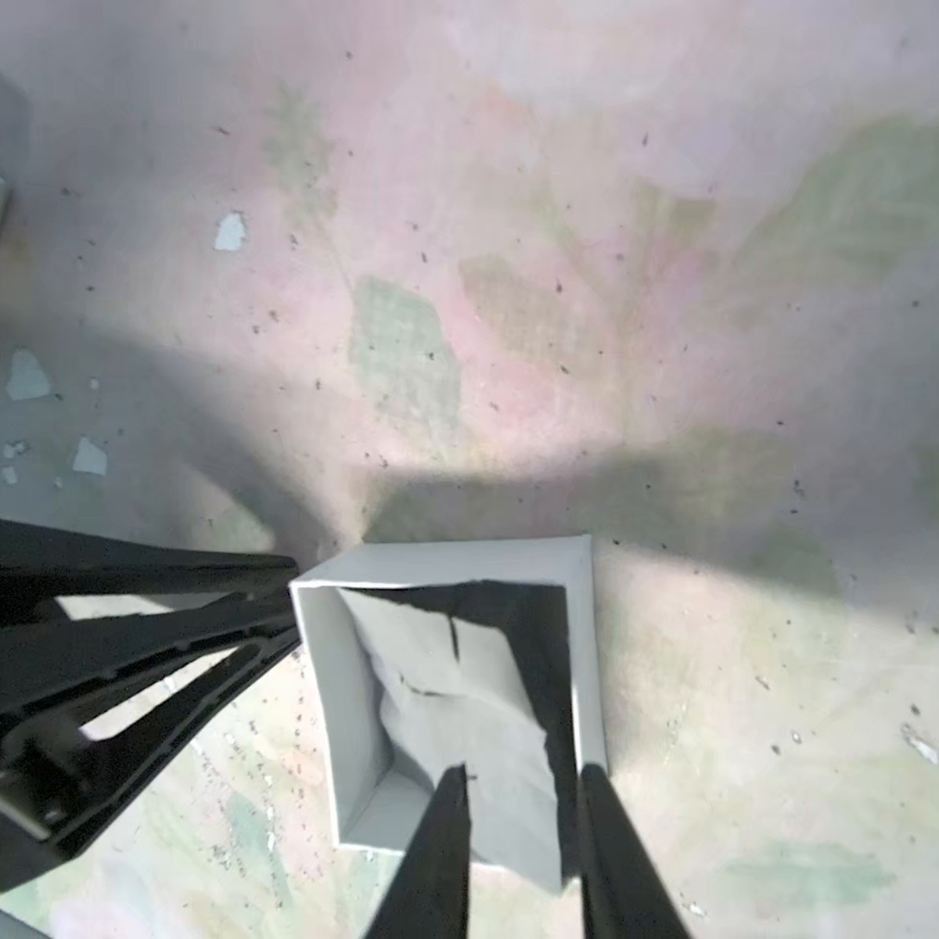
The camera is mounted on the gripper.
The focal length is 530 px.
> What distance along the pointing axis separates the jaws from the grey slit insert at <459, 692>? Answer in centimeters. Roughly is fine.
Ignoring sideways offset, the grey slit insert at <459, 692> is ahead of the fingertips along the gripper's axis by 3cm.
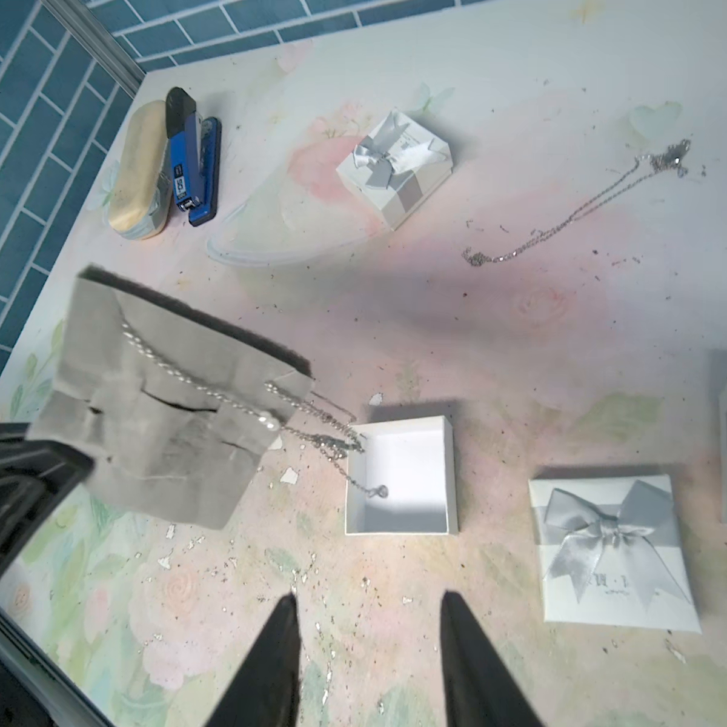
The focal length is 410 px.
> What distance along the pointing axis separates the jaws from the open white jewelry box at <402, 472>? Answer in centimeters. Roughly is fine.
Ignoring sideways offset, the open white jewelry box at <402, 472> is ahead of the fingertips along the gripper's axis by 18cm.
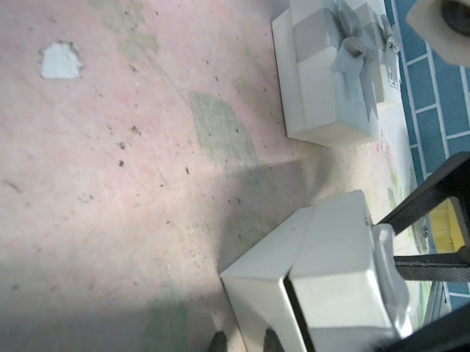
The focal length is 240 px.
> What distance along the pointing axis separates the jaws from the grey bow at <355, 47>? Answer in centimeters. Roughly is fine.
Ignoring sideways offset, the grey bow at <355, 47> is ahead of the fingertips along the gripper's axis by 10cm.
